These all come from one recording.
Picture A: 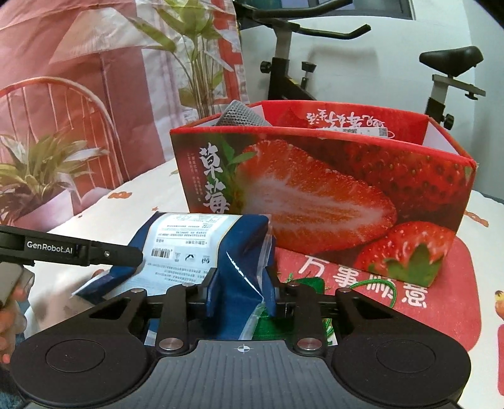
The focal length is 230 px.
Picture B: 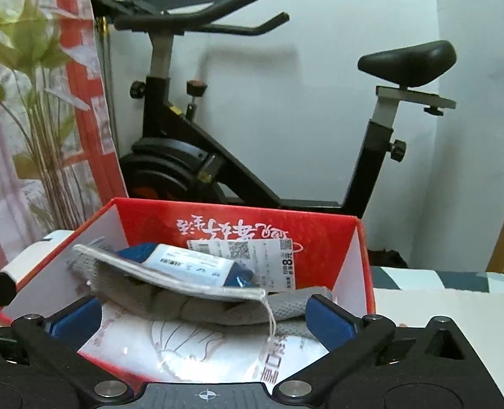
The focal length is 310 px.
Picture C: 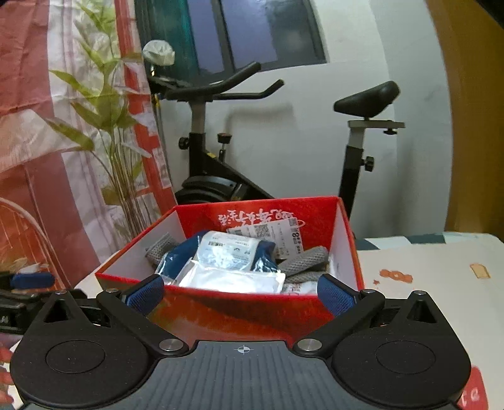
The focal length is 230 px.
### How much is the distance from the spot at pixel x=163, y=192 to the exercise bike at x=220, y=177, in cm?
23.6 cm

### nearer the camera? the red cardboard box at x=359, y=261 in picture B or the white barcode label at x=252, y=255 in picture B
the red cardboard box

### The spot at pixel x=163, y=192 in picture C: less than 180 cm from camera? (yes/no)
yes

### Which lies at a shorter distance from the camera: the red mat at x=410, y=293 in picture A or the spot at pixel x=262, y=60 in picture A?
the red mat at x=410, y=293 in picture A

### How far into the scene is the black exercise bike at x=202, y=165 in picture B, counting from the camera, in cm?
83.5 cm

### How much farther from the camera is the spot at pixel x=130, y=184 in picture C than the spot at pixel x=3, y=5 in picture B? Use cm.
30.4 cm

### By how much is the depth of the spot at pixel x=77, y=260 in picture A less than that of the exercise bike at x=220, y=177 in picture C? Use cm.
77.4 cm

